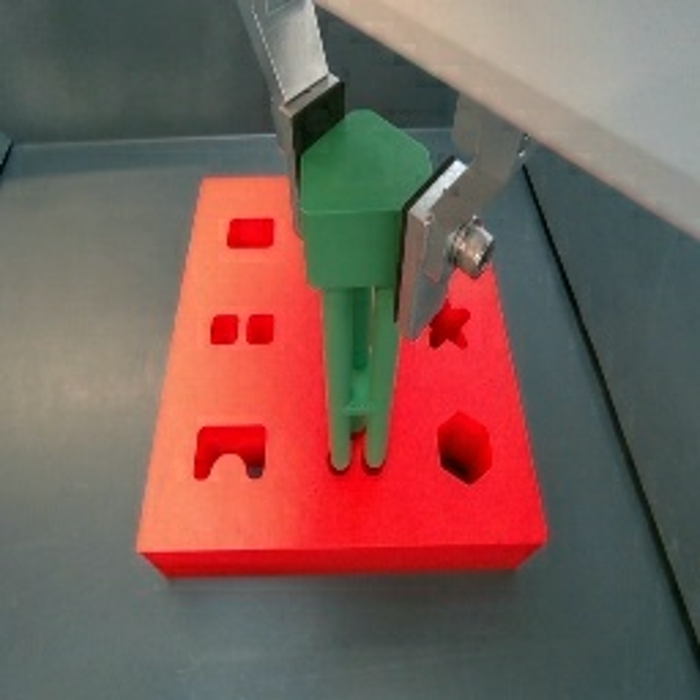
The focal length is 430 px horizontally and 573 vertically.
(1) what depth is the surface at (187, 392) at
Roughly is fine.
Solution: 27 centimetres
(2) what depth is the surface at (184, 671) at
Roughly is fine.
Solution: 25 centimetres
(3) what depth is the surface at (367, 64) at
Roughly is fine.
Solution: 43 centimetres
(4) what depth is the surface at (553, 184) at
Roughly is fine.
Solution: 41 centimetres
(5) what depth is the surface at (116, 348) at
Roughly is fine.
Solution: 34 centimetres
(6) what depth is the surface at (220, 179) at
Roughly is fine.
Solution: 36 centimetres
